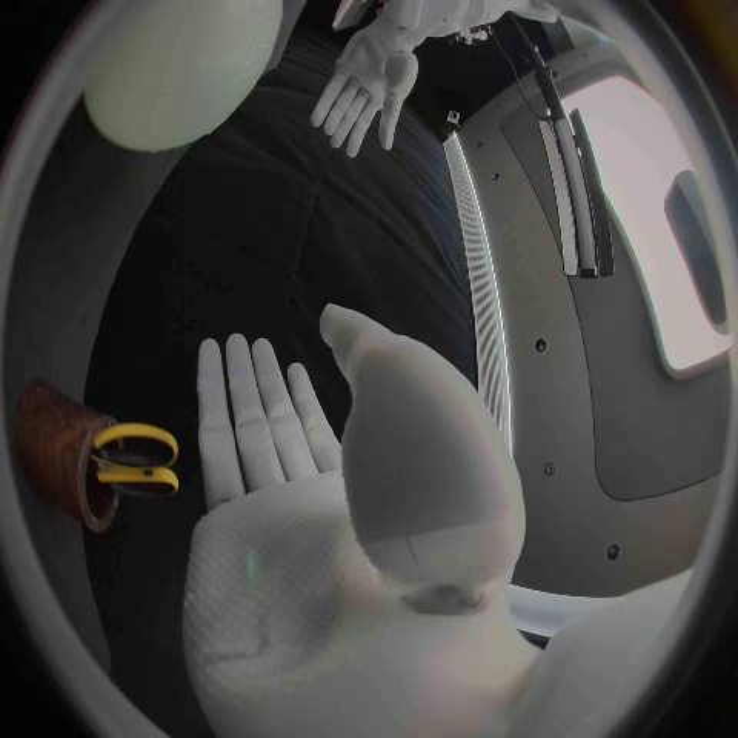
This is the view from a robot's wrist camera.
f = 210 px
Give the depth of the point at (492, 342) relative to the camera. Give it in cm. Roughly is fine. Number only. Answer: 137
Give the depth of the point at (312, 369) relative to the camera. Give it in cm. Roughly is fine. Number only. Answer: 66
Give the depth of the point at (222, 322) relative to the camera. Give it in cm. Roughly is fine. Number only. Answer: 49
